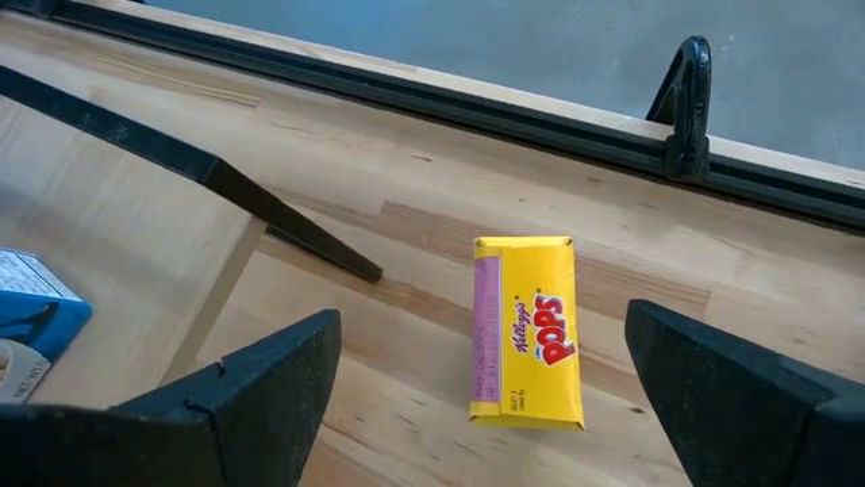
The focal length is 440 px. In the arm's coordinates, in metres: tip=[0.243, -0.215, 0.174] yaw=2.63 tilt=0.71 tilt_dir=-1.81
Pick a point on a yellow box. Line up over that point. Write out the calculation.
Yellow box: at (526, 332)
Going straight down, the gripper lands at: (503, 342)
Gap right in the picture ≈ 0.008 m
Gap up in the picture ≈ 0.004 m
Picture right, in the arm's axes = (cos(yaw), sin(yaw)) = (cos(2.63), sin(2.63)) = (-0.872, 0.490)
Picture up, in the arm's axes = (-sin(yaw), cos(yaw)) = (-0.490, -0.872)
Move = gap right × picture right + gap up × picture up = 0.008 × (-0.872, 0.490) + 0.004 × (-0.490, -0.872) = (-0.009, 0.000) m
Goal = tip + move = (0.243, -0.215) + (-0.009, 0.000) = (0.234, -0.215) m
Distance to move = √((-0.009)² + 0.000²) = 0.009 m
Lined up before the move (within 0.02 m)? 0.009 < 0.02, so yes
